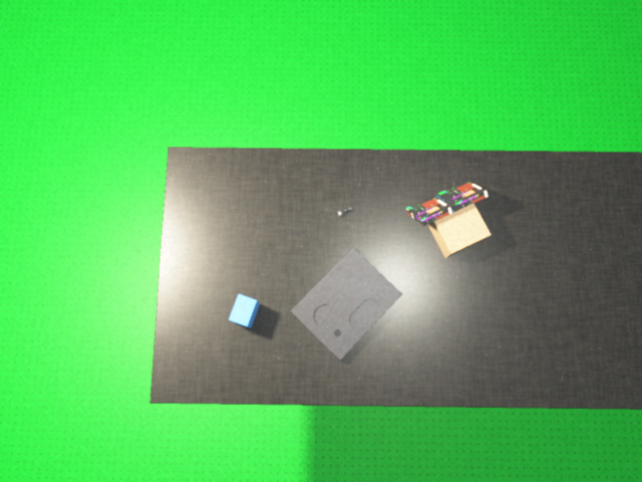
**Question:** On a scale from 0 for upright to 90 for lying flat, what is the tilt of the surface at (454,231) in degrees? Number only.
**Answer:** 90

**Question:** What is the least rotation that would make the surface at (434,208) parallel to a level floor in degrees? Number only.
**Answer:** 53

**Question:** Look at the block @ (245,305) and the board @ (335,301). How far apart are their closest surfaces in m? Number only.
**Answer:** 0.063

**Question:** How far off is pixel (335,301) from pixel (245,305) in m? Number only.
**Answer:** 0.176

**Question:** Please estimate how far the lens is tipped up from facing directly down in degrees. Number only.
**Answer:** 12

